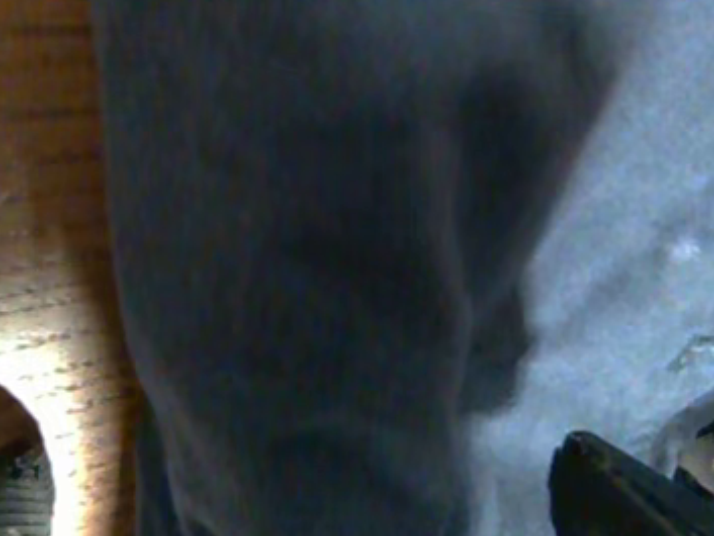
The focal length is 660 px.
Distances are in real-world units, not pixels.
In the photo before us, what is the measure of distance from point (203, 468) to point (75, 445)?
0.02m

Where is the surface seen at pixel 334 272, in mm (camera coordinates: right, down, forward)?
(-4, 1, 101)

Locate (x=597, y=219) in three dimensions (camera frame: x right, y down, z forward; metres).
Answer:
(0.051, -0.011, 0.145)

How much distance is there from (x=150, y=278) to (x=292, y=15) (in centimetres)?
4.1

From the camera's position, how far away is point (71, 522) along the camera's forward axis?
0.10 m

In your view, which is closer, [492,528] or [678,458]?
[492,528]

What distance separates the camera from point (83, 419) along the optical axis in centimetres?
9.9

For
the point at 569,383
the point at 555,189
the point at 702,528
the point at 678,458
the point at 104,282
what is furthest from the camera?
the point at 678,458

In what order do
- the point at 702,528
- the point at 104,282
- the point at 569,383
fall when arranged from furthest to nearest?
the point at 569,383 → the point at 104,282 → the point at 702,528

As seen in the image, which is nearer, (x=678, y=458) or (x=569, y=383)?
(x=569, y=383)

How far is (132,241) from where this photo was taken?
3.50 inches

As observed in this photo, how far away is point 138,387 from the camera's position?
10.3 cm

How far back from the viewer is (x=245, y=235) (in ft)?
0.30

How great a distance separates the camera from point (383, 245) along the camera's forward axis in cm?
10.4

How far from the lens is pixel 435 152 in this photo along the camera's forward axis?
0.340 feet

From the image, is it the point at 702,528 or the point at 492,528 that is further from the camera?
the point at 492,528

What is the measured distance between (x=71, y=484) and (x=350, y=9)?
0.08 meters

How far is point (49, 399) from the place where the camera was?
0.09 metres

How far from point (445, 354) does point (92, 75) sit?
2.96 inches

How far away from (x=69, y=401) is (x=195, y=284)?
0.03 meters

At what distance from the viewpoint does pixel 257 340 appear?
0.10 metres

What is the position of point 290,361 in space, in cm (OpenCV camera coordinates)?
(-1.1, 1.4, 10.2)

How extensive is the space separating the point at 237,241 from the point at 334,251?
0.01 m
